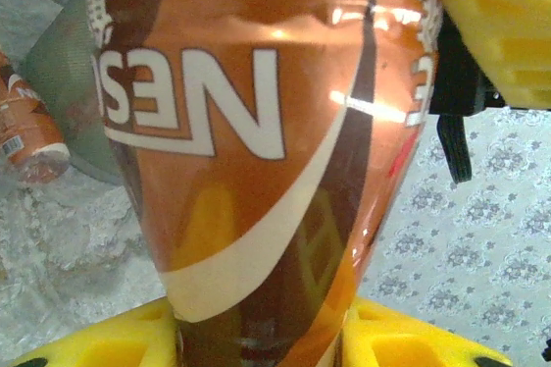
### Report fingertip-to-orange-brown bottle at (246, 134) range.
approximately 6.0 cm

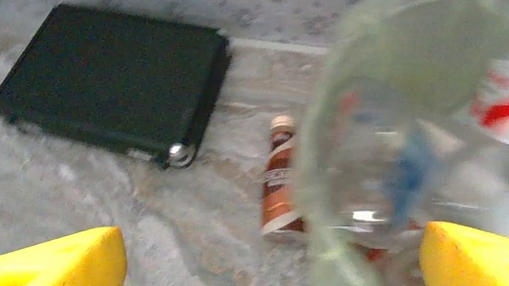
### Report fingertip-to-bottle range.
approximately 36.3 cm

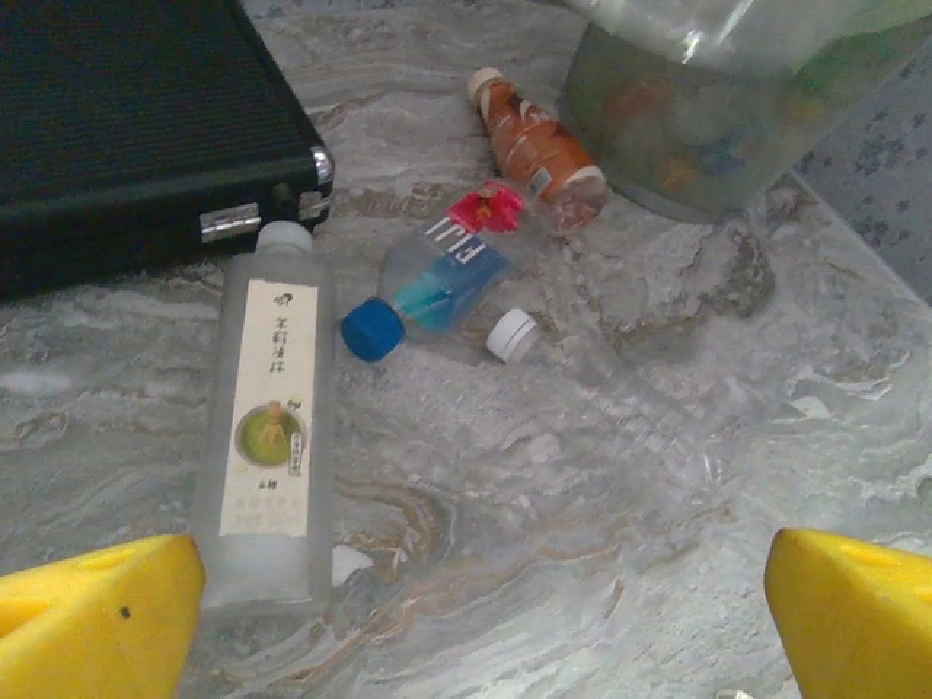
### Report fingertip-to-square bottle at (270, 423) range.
approximately 17.8 cm

